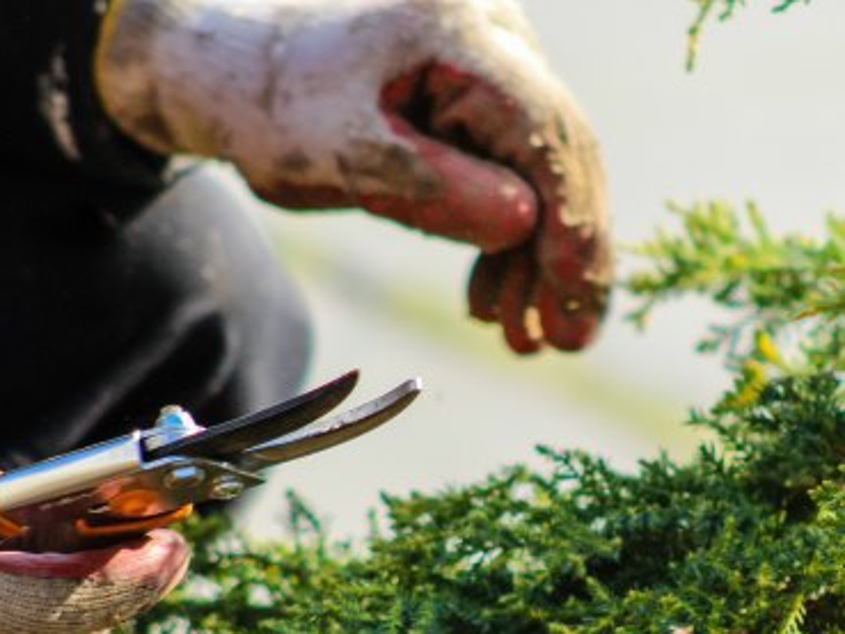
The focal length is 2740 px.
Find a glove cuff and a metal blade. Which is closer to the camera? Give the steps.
Glove cuff: at (182, 53), depth ~ 88.5 cm
Metal blade: at (262, 424), depth ~ 69.3 cm
Depths: 69.3 < 88.5
Closer to the camera: metal blade
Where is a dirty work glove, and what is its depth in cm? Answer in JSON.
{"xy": [376, 122], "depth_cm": 83.4}
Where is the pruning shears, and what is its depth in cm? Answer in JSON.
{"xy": [138, 472], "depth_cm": 68.8}
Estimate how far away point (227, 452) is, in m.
0.695
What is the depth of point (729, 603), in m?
0.686
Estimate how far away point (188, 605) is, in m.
0.804
